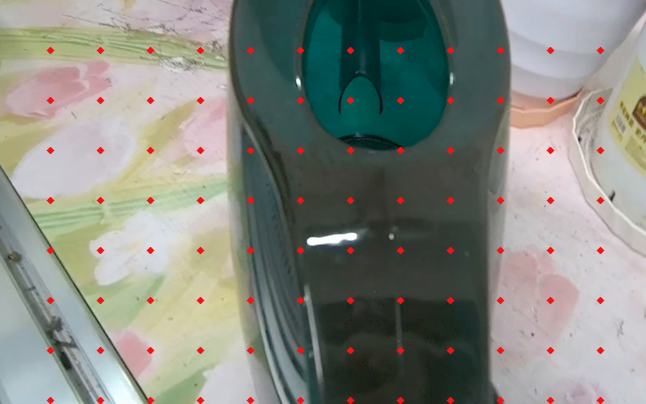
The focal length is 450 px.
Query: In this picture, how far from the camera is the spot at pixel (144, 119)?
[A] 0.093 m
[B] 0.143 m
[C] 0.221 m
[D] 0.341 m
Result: [D] 0.341 m
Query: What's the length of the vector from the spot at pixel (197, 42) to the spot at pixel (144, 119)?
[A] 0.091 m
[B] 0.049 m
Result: [A] 0.091 m
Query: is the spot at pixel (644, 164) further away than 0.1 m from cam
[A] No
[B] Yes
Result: [B] Yes
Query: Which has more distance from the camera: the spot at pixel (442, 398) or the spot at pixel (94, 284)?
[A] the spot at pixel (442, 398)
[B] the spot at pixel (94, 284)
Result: [B] the spot at pixel (94, 284)
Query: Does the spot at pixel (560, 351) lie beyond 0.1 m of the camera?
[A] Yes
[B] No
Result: [A] Yes
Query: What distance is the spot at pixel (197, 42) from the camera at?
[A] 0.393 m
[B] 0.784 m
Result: [A] 0.393 m
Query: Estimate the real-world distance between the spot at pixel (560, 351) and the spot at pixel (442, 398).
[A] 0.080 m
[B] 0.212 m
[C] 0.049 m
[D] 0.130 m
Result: [B] 0.212 m
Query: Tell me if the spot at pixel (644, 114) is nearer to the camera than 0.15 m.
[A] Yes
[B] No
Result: [B] No
